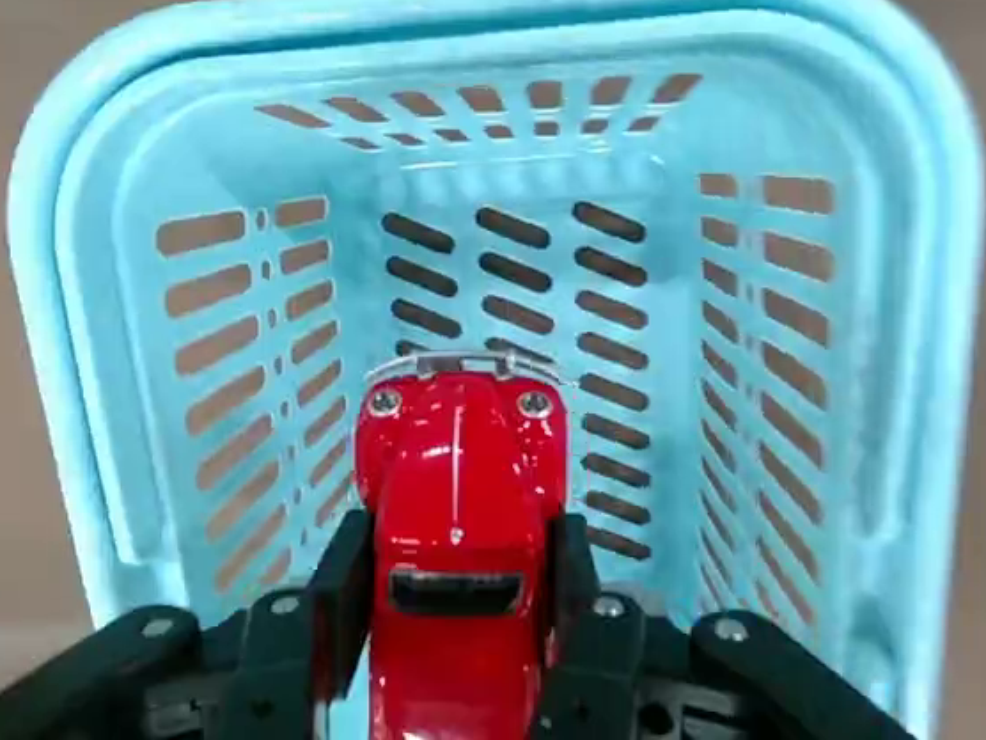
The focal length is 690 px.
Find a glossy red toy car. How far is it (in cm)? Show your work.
Location: (460, 448)
Edges: (375, 547), (545, 547)
Span in the image = 545 − 375 = 170 px
True span ≈ 3.2 cm
Depth = focal length × true span ÷ span in the image = 690 × 3.2 ÷ 170 = 13.0 cm
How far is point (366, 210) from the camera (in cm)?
33.8
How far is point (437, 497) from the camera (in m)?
0.132
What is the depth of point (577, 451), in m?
0.364
